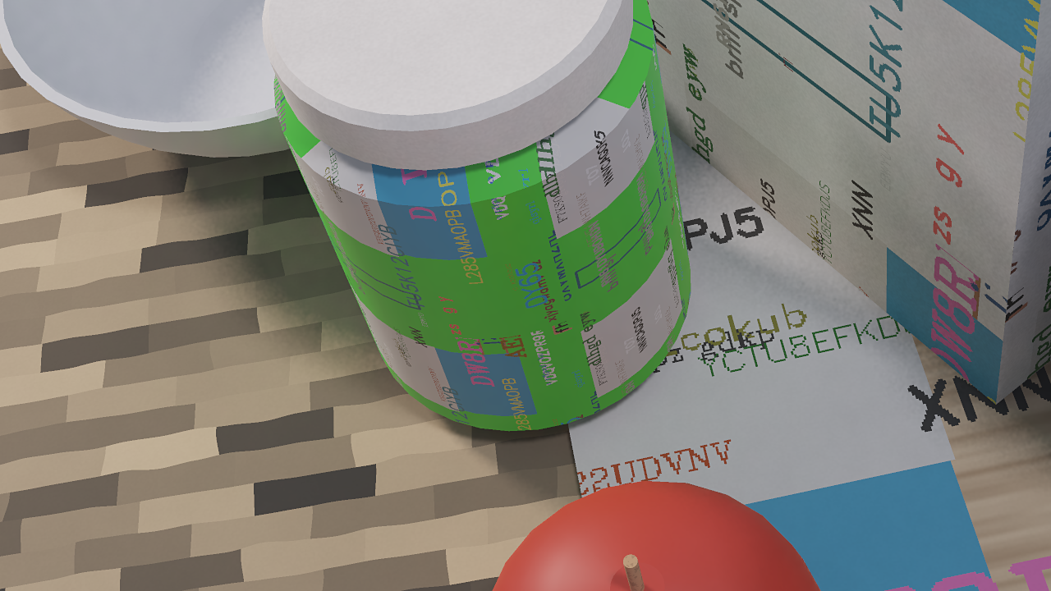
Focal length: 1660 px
1. Would you say pixel x=1016, y=153 sits under 40 cm away from the camera?
yes
2. Would you say pixel x=97, y=313 sits under 28 cm away from the camera?
no
3. Would you say pixel x=909, y=203 sits under 19 cm away from the camera?
no
4. Would you say pixel x=1002, y=357 sits under 20 cm away from the camera?
no
5. Would you say pixel x=984, y=192 sits under 63 cm away from the camera?
yes
6. Would you say pixel x=974, y=372 sits under 80 cm away from the camera?
yes
7. How far is pixel x=819, y=246 from me, looking through this camera (centimeters)? Just the number.
39.2
